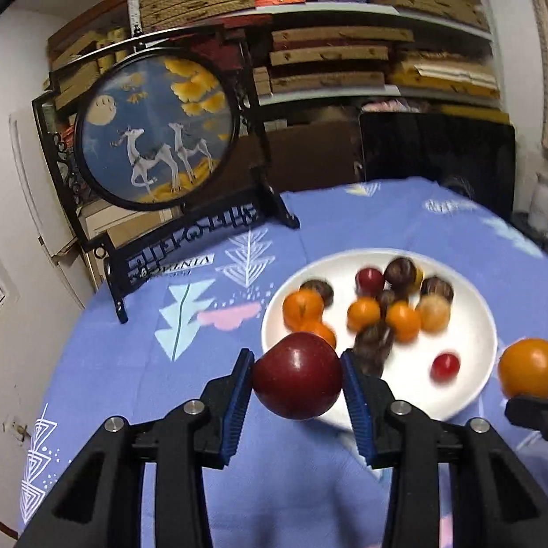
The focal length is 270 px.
[INFO] gripper opening for the red apple at (298,374): 3.8 cm
[INFO] the red apple at (298,374) to the white plate at (470,335) straight line: 24.7 cm
[INFO] farther from camera (the red apple at (298,374) vs the white plate): the white plate
[INFO] the orange at (401,316) depth value: 26.0 cm
